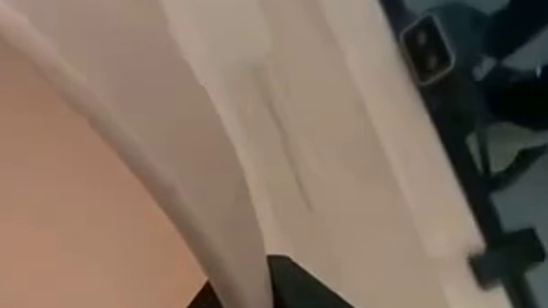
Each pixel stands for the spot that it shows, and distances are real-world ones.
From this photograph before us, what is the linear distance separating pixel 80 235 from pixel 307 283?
0.061 m

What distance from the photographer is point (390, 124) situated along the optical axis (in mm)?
446

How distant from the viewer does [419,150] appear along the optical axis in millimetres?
446

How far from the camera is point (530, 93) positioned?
37.77 inches

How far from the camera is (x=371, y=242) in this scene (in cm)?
41.6

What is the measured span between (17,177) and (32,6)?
0.076m

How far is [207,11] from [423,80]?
163 mm

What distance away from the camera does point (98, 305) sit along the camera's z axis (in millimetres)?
134

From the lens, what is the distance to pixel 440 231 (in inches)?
17.00

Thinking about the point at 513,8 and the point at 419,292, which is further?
the point at 513,8

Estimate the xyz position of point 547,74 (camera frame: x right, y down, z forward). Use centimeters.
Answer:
(39.3, -11.4, 92.1)

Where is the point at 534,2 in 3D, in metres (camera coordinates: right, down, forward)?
(0.330, -0.192, 0.813)

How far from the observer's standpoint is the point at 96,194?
0.412ft

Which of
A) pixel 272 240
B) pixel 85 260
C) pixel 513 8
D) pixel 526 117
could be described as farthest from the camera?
pixel 526 117

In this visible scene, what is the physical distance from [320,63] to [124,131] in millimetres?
390

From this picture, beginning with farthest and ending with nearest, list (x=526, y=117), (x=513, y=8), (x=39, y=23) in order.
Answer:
(x=526, y=117) > (x=513, y=8) > (x=39, y=23)

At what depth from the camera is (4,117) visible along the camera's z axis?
0.122 meters

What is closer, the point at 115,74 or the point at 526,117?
the point at 115,74

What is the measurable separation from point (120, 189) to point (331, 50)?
34.5 cm

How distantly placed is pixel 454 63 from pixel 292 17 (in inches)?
4.67

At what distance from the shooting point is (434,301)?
41.5cm

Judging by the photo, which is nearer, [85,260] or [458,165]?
[85,260]

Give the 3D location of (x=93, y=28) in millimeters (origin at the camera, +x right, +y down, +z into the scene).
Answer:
(-22, -15, 73)
